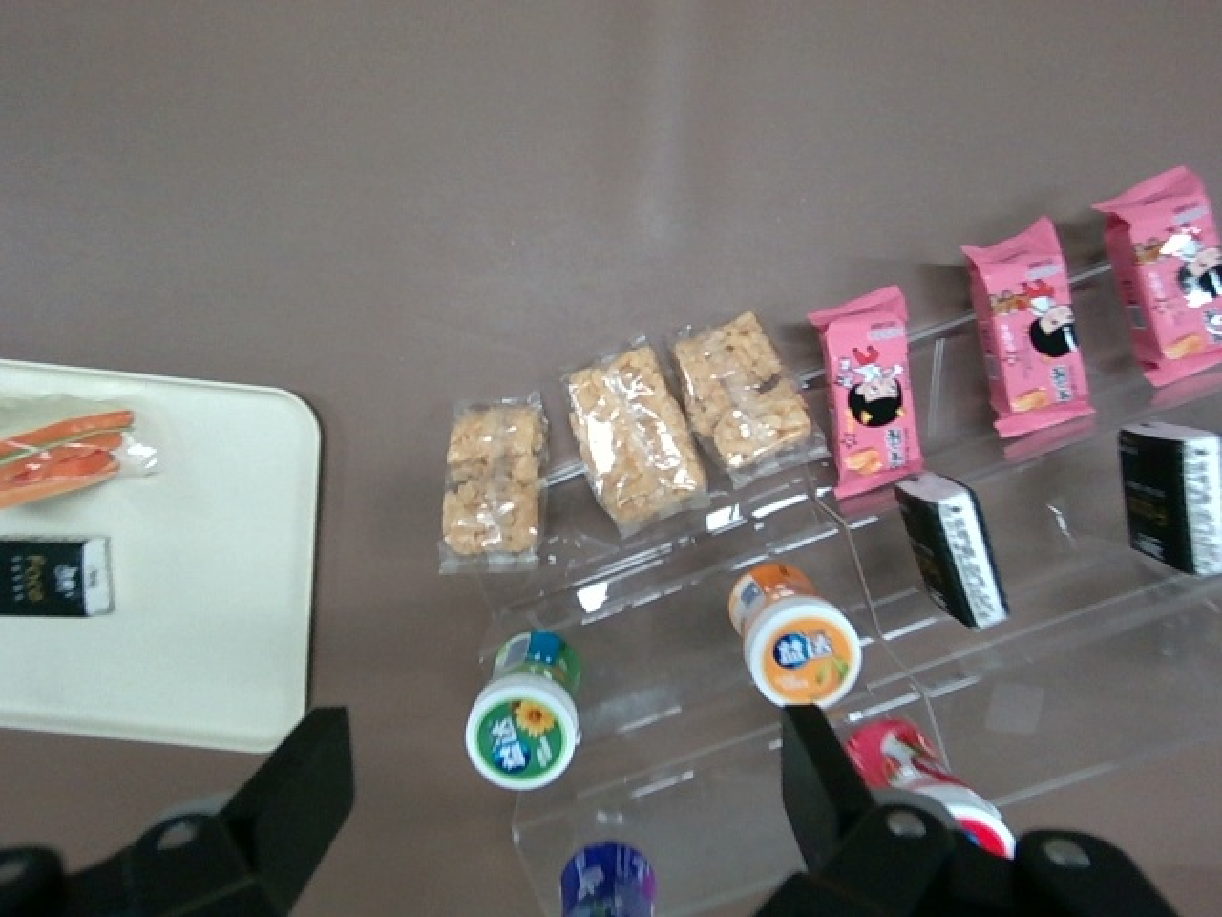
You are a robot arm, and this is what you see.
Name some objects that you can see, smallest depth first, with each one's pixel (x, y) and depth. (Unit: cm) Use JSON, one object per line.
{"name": "orange white bottle", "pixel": [800, 648], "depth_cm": 35.5}
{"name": "black small box", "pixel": [944, 518], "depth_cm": 37.6}
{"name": "black small box", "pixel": [1171, 474], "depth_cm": 37.9}
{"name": "pink snack packet", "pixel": [1161, 234], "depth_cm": 43.1}
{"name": "pink snack packet", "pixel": [1020, 283], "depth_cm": 43.4}
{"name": "pink snack packet", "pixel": [863, 341], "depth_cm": 43.8}
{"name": "black small box", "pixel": [52, 577], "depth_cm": 49.5}
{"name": "clear plastic display rack", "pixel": [1106, 656], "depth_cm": 52.1}
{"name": "white tray", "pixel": [205, 642], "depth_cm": 52.8}

